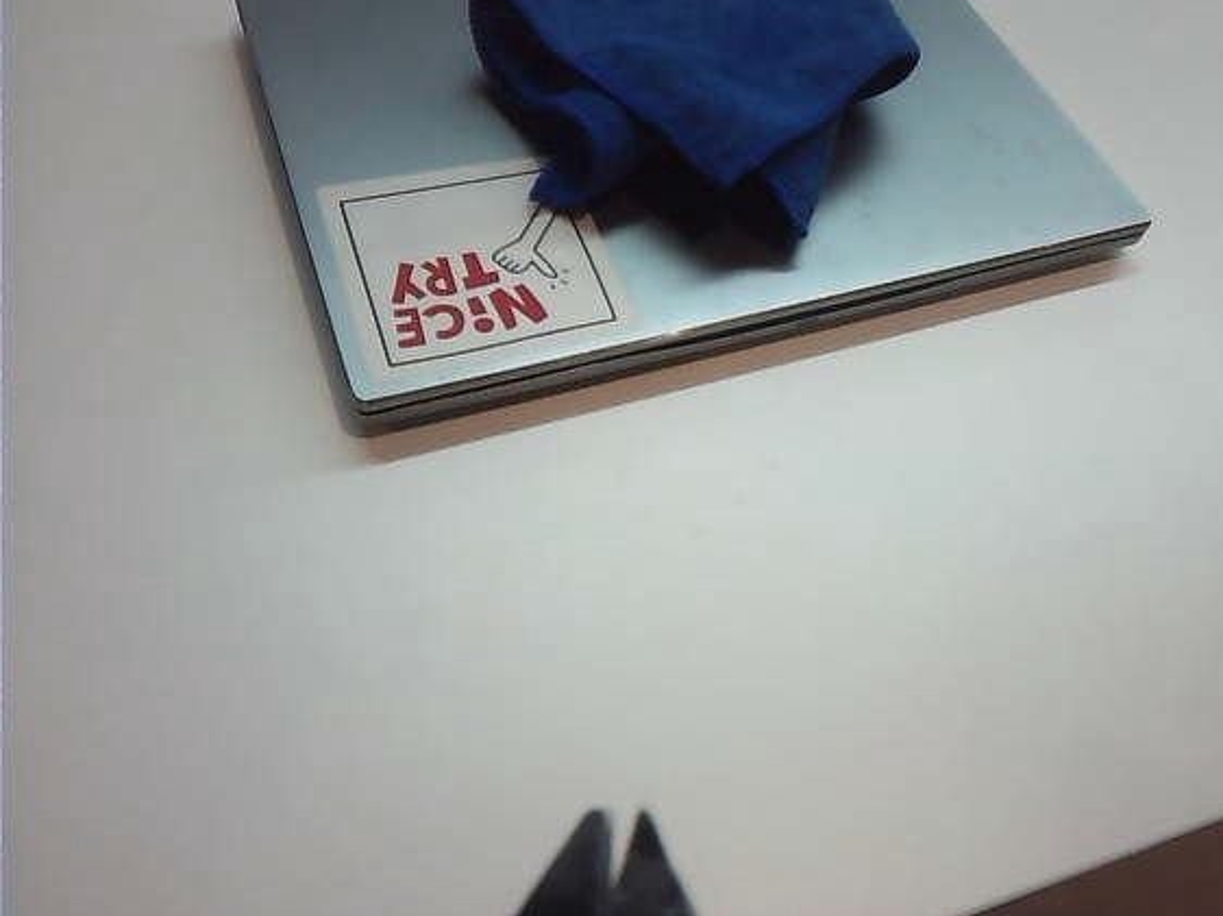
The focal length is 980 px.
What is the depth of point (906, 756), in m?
0.288
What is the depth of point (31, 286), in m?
0.335
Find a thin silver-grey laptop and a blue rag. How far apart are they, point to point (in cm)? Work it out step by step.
Thin silver-grey laptop: pixel (471, 299), depth ≈ 33.3 cm
Blue rag: pixel (723, 48), depth ≈ 36.9 cm
Gap across the image ≈ 13.0 cm
Depth gap = 36.9 - 33.3 = 3.6 cm
Straight-line distance = √(gap across the image² + depth gap²) = √(13.0² + 3.6²) = 13.5 cm
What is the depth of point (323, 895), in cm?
24.7
